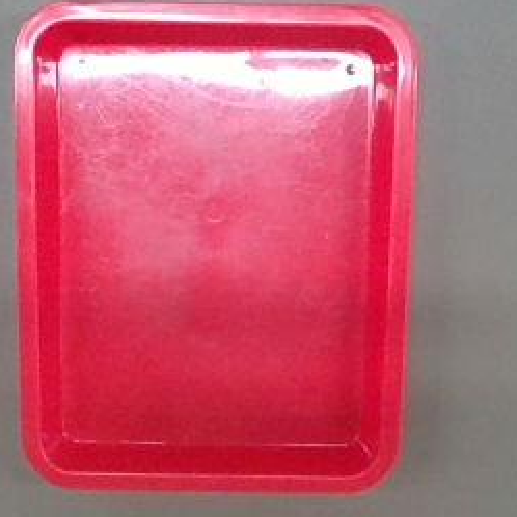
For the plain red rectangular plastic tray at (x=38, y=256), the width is 26.6 centimetres.
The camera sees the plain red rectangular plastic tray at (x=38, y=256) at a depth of 54.4 centimetres.
